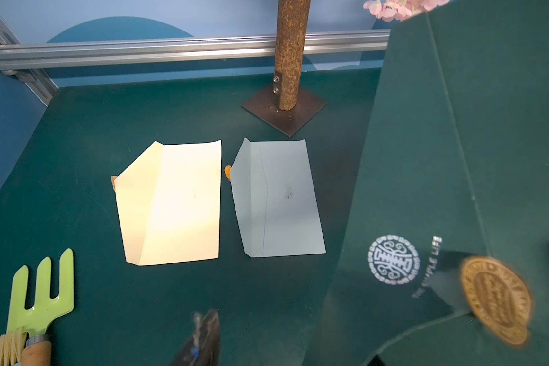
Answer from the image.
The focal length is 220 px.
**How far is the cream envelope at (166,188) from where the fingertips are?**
32.6 centimeters.

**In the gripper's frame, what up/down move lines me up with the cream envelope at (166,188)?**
Down by 7.3 centimeters.

